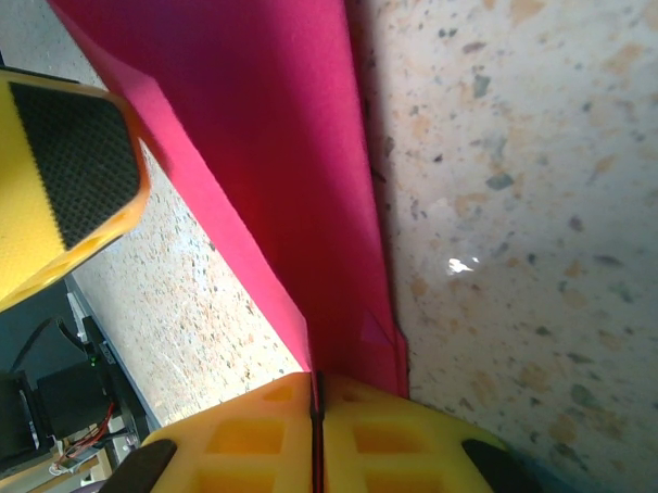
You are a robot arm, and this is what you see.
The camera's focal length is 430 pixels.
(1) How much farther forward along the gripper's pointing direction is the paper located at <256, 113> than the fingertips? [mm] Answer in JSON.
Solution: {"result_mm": 8}
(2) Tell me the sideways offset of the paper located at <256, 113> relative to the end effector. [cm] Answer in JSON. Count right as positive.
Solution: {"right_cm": -1.1}
